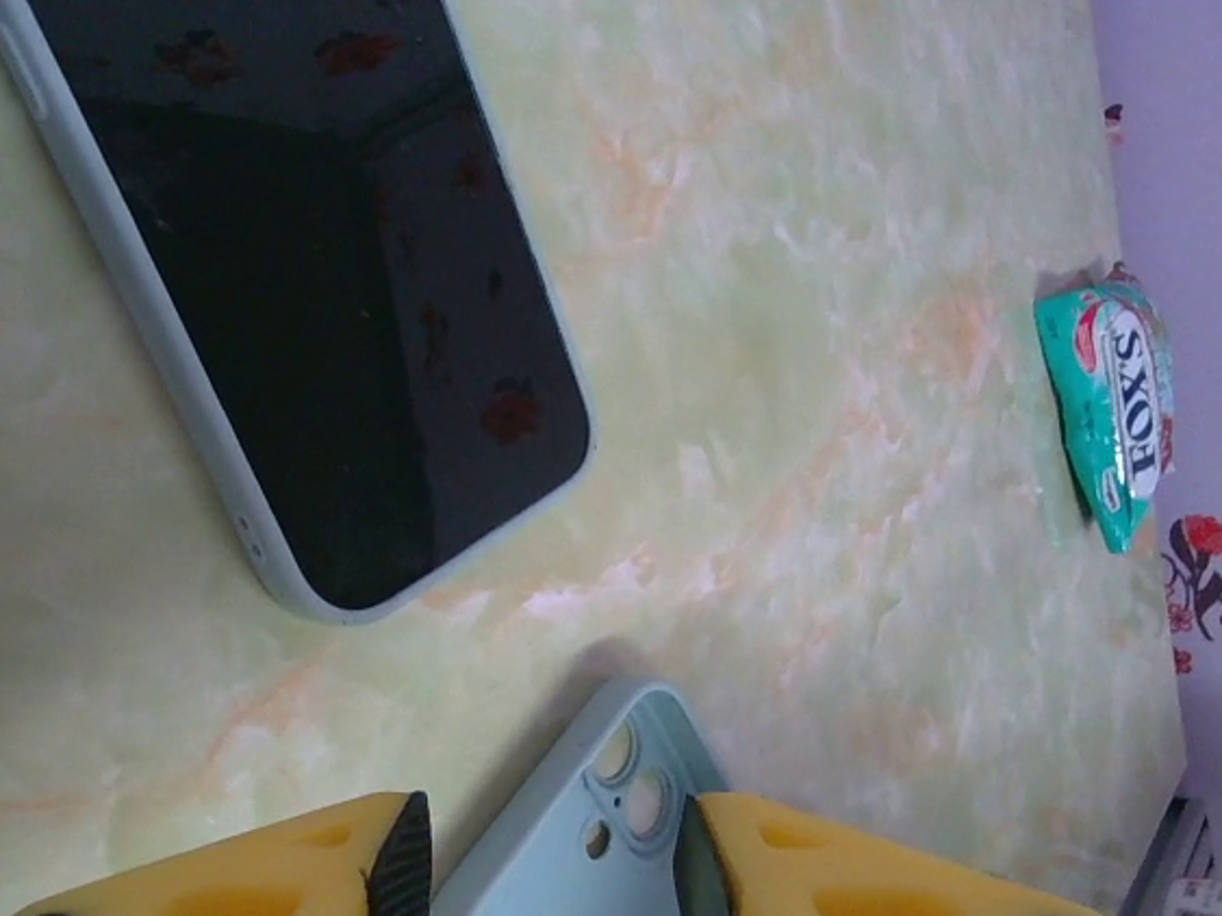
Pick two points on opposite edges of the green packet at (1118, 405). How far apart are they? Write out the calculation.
Real size ≈ 12.3 cm
Edge pixels: (1091, 288), (1145, 516)
Size in pixels = sqrt((1145 - 1091)^2 + (516 - 288)^2) = 234 px
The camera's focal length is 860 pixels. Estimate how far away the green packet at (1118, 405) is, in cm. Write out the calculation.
Depth = focal length * real size / size in pixels = 860 * 12.3 / 234 = 45.2 cm
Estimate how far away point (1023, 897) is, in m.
0.065
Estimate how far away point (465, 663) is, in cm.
15.7
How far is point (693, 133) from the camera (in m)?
0.222
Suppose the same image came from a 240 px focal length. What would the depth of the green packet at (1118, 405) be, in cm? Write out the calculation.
Depth = focal length * real size / size in pixels = 240 * 12.3 / 234 = 12.6 cm
